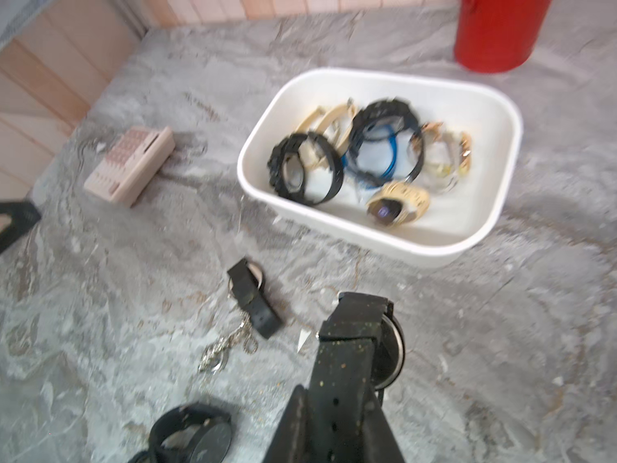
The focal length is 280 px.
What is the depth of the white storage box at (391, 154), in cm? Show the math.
Actual size ≈ 24.9 cm
Edge pixels: (266, 109), (505, 195)
Apparent size = √((505 - 266)² + (195 - 109)²) = 254 px
Depth = focal length × actual size / apparent size = 280 × 24.9 / 254 = 27.4 cm
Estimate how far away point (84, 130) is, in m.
0.517
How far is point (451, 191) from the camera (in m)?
0.284
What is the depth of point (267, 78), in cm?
44.2
